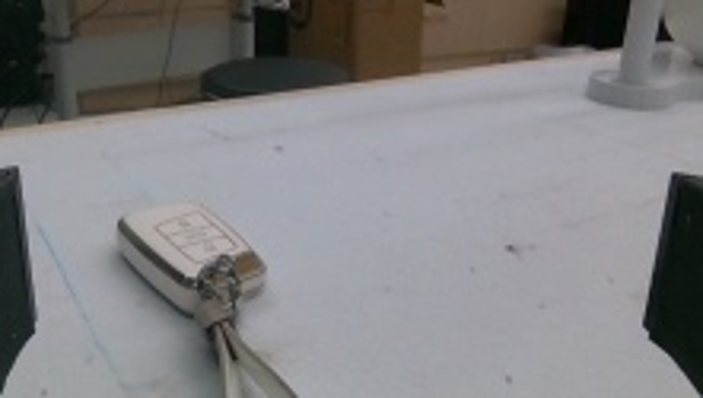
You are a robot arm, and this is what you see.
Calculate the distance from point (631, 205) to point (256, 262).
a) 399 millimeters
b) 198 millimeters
b
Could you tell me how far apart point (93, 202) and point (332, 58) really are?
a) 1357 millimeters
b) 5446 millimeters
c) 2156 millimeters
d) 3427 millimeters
c
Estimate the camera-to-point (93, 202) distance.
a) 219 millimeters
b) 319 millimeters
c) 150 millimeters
b
